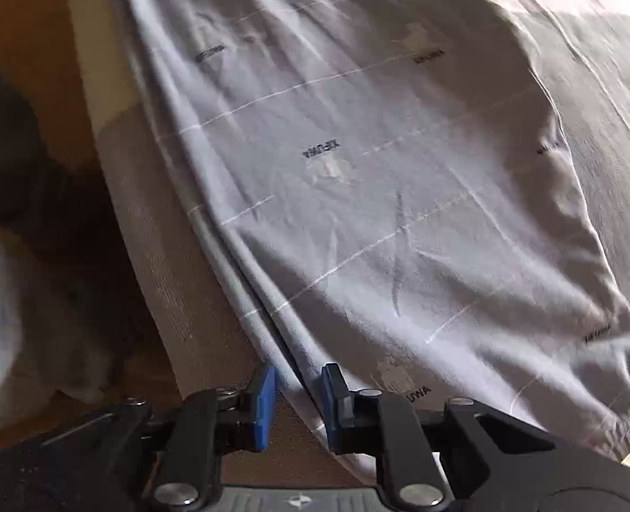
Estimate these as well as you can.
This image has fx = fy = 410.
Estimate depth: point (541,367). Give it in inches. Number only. 7.4
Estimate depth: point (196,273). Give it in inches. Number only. 7.1
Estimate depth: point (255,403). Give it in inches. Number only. 4.0
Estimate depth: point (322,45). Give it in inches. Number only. 8.4
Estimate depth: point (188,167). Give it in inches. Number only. 7.3
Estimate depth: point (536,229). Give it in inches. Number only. 8.1
